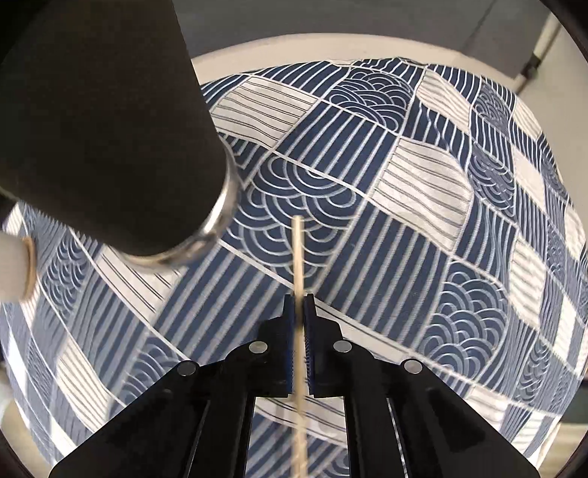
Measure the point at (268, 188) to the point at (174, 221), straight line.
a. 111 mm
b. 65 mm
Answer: b. 65 mm
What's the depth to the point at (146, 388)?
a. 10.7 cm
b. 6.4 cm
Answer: a. 10.7 cm
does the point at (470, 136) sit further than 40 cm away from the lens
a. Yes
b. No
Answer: b. No
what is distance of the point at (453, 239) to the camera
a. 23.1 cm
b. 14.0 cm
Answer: b. 14.0 cm
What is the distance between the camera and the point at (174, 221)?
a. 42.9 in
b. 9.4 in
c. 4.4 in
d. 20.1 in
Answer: c. 4.4 in
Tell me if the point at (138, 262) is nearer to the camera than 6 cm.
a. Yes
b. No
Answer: b. No
